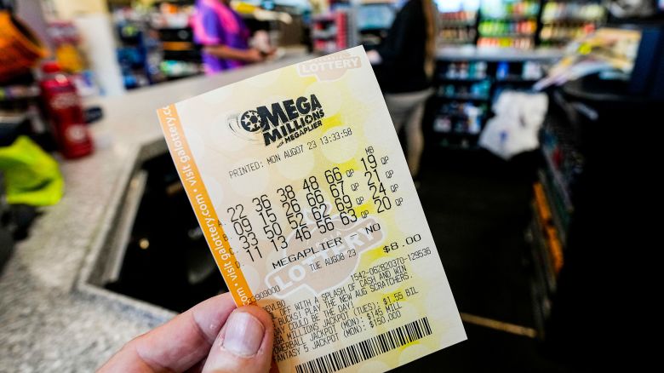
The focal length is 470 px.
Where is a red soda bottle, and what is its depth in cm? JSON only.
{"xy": [65, 112], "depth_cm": 106.3}
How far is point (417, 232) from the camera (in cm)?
45.5
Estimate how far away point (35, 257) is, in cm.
77.2
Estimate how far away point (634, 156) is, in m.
1.091
